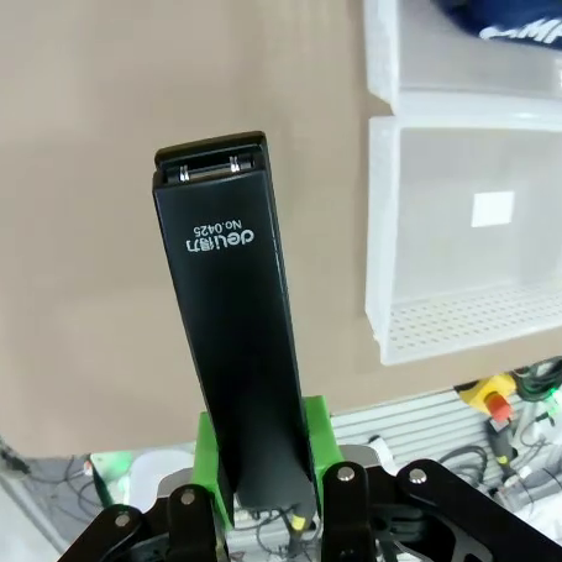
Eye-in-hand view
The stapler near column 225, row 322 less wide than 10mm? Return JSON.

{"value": false}

